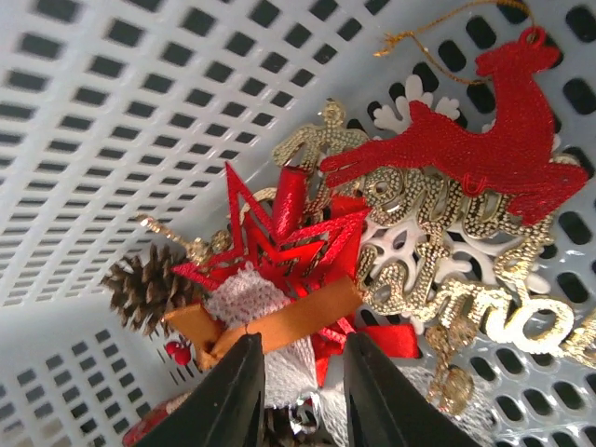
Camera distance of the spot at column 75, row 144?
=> 11.8 cm
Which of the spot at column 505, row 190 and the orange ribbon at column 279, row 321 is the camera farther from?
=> The orange ribbon at column 279, row 321
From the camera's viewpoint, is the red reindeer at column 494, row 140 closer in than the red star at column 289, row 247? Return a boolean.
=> True
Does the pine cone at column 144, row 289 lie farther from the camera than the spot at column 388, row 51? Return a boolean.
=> True
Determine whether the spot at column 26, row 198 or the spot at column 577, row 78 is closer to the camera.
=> The spot at column 577, row 78
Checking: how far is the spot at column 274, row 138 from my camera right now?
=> 14.9 cm
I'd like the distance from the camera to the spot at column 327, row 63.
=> 13.0 cm
